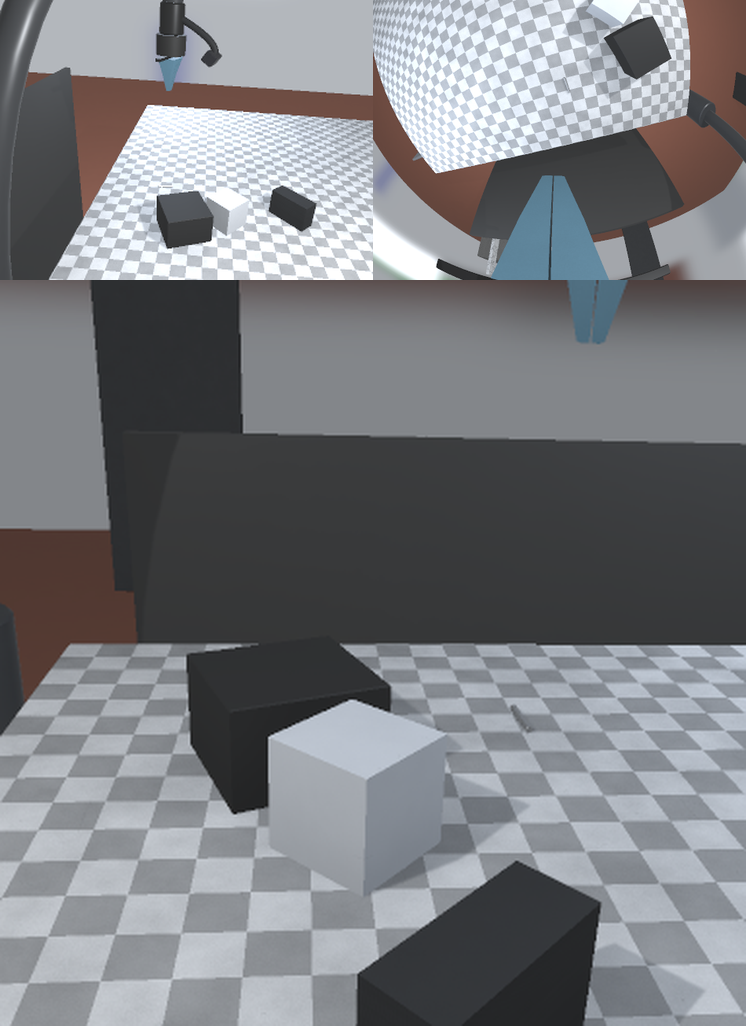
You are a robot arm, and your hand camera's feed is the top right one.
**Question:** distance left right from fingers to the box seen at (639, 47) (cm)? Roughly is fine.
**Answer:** 13 cm right to line up with the box seen at (639, 47).

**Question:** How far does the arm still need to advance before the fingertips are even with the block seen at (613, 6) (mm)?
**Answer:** Still 171 mm.

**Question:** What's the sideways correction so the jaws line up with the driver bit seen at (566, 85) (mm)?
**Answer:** Roughly 17 mm right for the driver bit seen at (566, 85).

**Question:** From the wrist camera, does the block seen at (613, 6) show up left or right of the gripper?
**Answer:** For the block seen at (613, 6), it's right.

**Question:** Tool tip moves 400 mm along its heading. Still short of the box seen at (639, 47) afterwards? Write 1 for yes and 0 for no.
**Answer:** 0

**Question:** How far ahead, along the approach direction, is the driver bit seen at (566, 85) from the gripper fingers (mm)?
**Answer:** Close to 227 mm.

